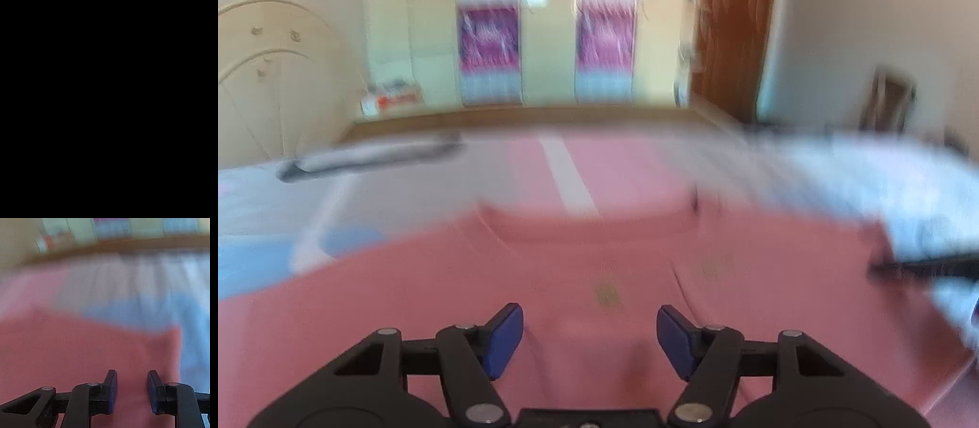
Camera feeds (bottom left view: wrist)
Query: Distance of the spot at (63, 267) from the lens?
(A) 42.2 centimeters (B) 126.6 centimeters (C) 24.4 centimeters (D) 73.1 centimeters
Result: A
Query: What's the range from the camera to the spot at (129, 241)?
(A) 258.9 centimeters (B) 70.8 centimeters (C) 168.0 centimeters (D) 109.0 centimeters
Result: C
Query: Compare the spot at (202, 389) with the spot at (180, 306): which one is closer to the camera?
(A) the spot at (180, 306) (B) the spot at (202, 389)
Result: B
Query: How far is the sweater located at (50, 356) located from the spot at (108, 235)?
(A) 133.8 centimeters (B) 230.2 centimeters
Result: B
Query: How far is the sweater located at (50, 356) from me, looking through this camera?
(A) 10.9 centimeters (B) 5.4 centimeters (C) 44.0 centimeters (D) 21.9 centimeters
Result: D
Query: In terms of distance from the camera, does the spot at (104, 294) exceed the spot at (7, 221)?
(A) Yes (B) No
Result: B
